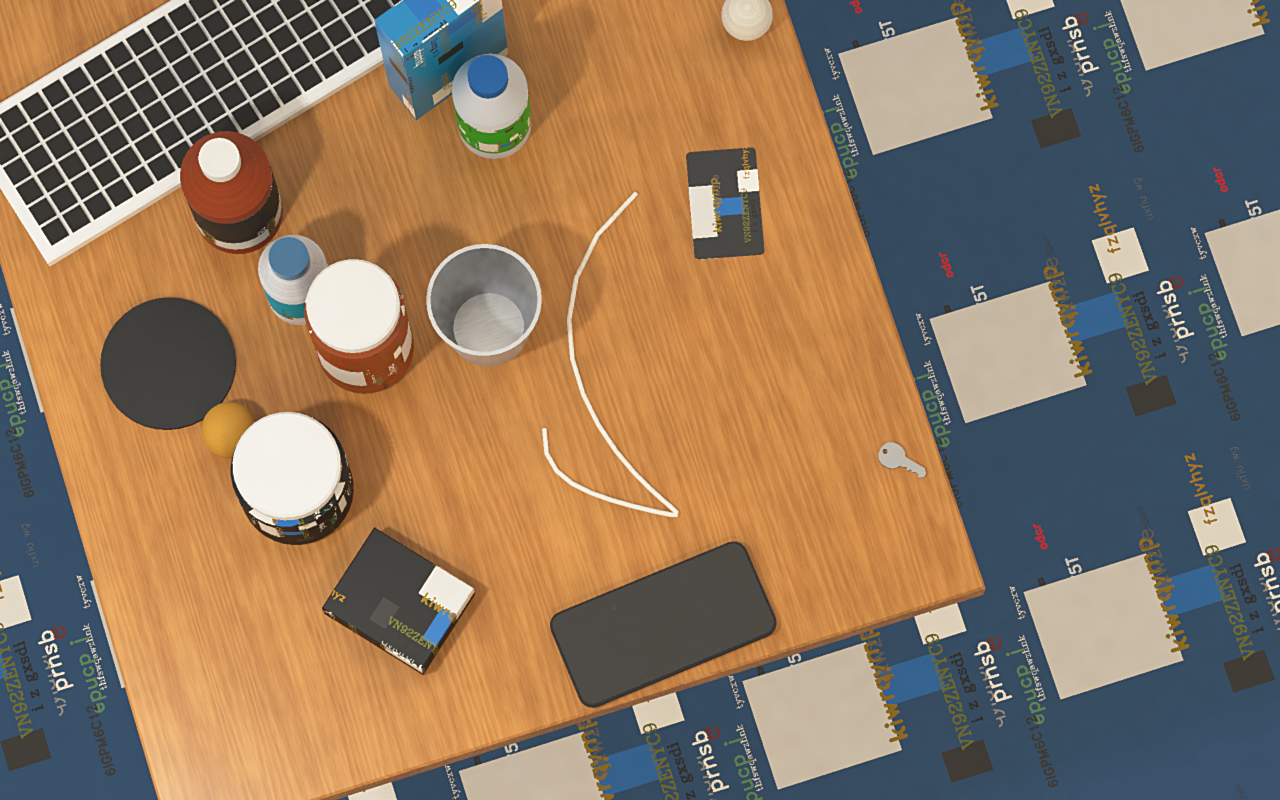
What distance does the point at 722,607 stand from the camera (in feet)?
10.474

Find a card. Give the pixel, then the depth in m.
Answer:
(725, 203), 3.271 m

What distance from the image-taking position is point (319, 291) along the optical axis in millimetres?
3114

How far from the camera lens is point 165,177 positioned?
3265 mm

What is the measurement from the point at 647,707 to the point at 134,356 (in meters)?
0.995

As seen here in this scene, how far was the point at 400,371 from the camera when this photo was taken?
321.8cm

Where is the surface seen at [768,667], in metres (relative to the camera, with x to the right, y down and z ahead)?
(0.124, 0.259, 4.104)

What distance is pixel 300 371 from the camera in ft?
10.644

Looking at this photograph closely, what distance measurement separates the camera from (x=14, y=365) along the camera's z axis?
4.176 meters

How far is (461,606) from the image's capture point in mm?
3175

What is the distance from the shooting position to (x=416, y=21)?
313.3 cm

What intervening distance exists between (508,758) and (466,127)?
102.5 centimetres

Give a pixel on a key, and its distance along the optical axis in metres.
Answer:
(898, 459), 3.222 metres

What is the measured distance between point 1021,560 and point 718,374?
95.4 cm

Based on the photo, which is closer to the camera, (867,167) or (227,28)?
(227,28)

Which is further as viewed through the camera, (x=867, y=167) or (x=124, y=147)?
(x=867, y=167)

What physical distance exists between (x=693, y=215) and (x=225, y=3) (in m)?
0.400

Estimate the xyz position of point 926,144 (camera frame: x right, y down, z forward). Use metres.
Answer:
(0.285, -0.254, 4.220)
